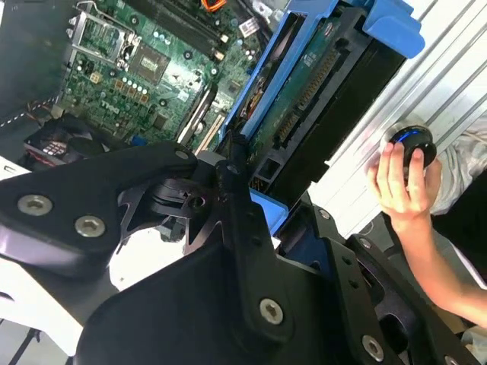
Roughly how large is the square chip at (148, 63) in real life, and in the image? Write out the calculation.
Actual span ≈ 4.2 cm
Edge pixels: (134, 56), (164, 71)
Apparent span = √((164 − 134)² + (71 − 56)²) = 34 px
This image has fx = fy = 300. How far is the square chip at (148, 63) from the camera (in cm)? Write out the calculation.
Distance from the camera = focal length × actual span / apparent span = 300 × 4.2 / 34 = 37.1 cm
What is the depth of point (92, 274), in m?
0.07
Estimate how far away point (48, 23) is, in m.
0.31
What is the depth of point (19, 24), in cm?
26.8
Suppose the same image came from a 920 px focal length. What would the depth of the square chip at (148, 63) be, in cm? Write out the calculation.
Distance from the camera = focal length × actual span / apparent span = 920 × 4.2 / 34 = 113.6 cm
